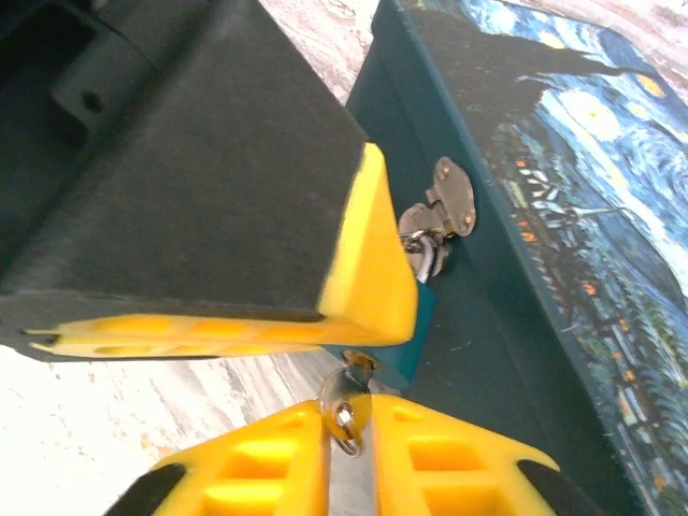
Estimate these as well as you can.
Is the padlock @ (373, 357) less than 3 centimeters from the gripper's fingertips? yes
